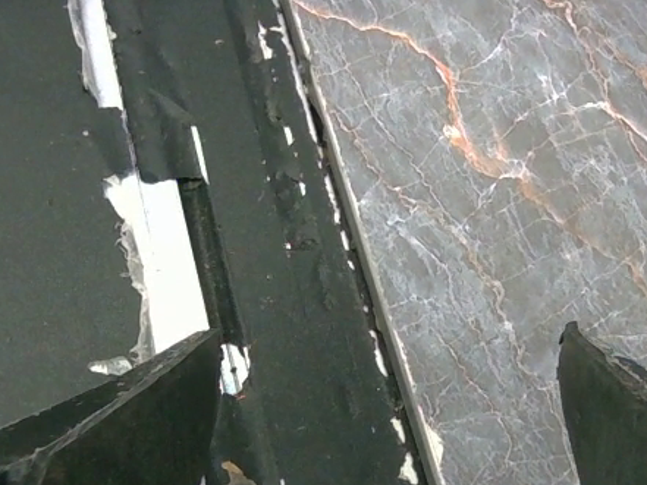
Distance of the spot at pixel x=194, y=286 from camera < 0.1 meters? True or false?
false
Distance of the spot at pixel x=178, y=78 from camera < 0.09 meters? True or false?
false
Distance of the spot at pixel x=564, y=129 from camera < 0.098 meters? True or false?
false
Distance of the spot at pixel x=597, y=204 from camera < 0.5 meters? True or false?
true
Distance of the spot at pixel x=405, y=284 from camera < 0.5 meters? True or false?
true
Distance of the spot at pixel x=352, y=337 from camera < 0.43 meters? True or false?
true
